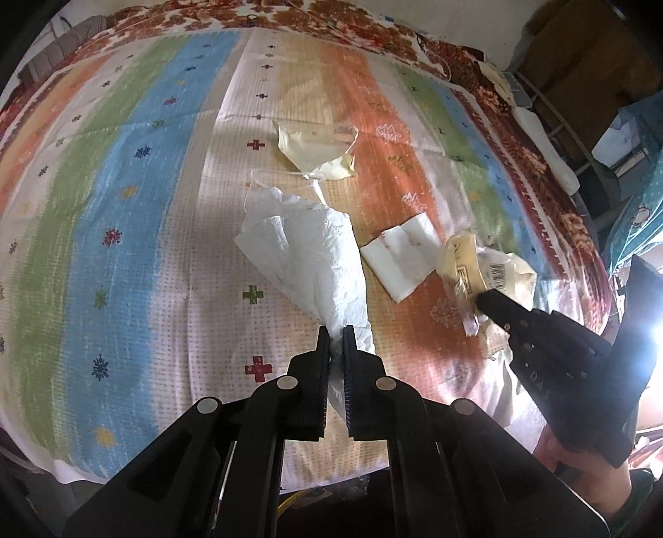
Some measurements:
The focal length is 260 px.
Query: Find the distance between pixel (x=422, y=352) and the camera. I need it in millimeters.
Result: 225mm.
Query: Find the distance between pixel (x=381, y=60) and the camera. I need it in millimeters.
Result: 492mm.
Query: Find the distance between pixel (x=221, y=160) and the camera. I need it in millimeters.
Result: 231mm.
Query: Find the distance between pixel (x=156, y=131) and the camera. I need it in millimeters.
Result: 221mm.
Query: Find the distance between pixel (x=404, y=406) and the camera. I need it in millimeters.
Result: 66mm.
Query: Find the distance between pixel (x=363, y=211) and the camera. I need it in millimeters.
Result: 267mm.
